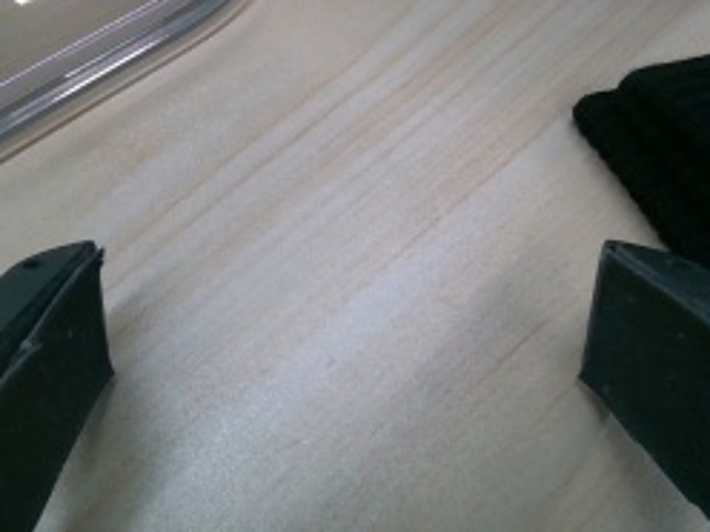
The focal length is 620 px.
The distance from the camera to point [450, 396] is 4 inches.
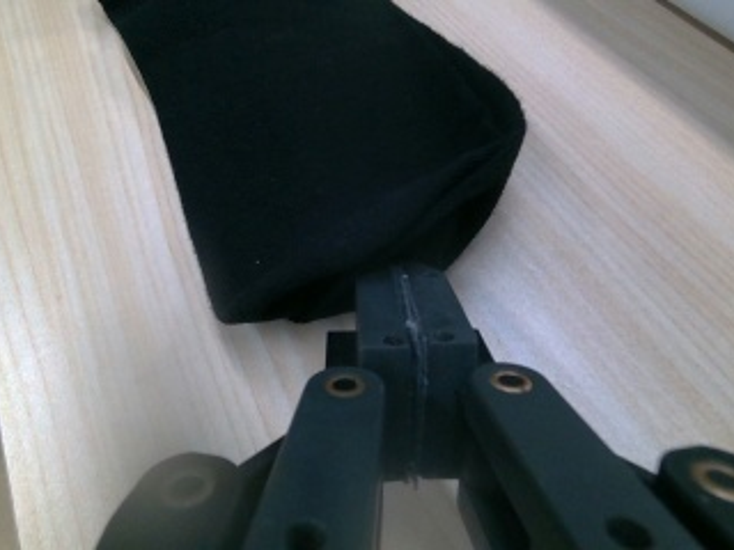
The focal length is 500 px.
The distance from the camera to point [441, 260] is 4 inches.
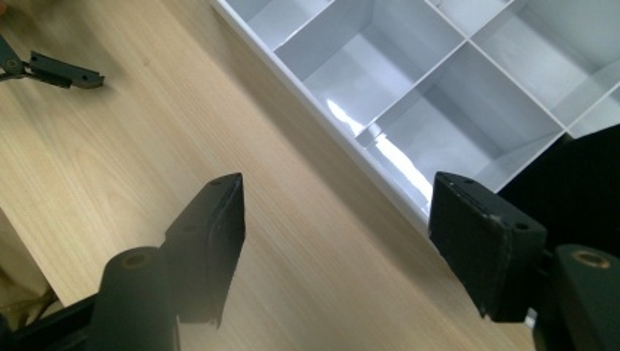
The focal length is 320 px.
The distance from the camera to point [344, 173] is 8 inches.
